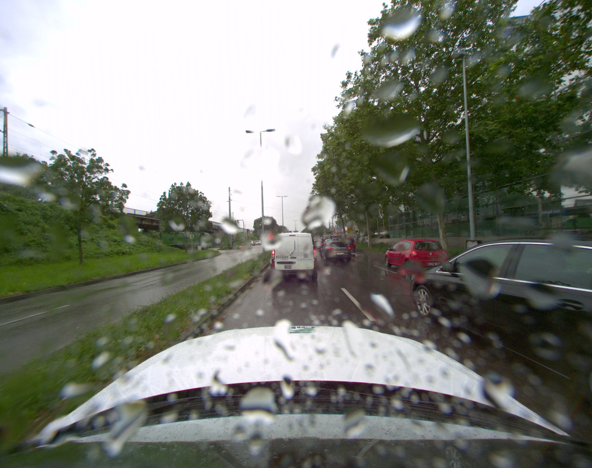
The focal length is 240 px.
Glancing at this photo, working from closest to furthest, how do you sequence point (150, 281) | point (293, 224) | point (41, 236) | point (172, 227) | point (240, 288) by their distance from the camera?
point (240, 288) → point (293, 224) → point (150, 281) → point (41, 236) → point (172, 227)

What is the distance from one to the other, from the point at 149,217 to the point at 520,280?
52675 millimetres

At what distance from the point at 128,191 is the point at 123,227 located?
57.4ft

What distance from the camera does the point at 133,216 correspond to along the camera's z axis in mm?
39391

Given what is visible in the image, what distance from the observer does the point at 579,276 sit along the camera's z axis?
2.27 metres

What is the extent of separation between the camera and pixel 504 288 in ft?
9.15

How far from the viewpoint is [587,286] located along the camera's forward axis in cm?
209

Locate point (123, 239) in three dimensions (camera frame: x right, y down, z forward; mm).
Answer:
(-19675, 590, 26739)

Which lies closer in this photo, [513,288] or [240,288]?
[513,288]

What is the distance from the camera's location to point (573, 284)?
2205 millimetres

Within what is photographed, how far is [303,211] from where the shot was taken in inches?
333

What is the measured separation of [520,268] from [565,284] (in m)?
0.73

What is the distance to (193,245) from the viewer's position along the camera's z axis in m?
49.9

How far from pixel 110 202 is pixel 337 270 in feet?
53.1

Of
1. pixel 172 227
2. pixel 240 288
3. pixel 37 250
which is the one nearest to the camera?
pixel 240 288

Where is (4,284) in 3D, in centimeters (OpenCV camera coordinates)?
(-1203, 205, 958)

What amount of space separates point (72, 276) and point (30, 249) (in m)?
9.75

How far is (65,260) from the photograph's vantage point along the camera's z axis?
16.5 m

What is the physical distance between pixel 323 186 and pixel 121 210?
2127 cm

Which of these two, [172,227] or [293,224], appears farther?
[172,227]

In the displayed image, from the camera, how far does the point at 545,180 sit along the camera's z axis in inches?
1016

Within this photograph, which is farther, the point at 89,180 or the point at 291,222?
the point at 89,180

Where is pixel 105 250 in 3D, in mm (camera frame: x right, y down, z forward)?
(-17244, 1456, 21109)
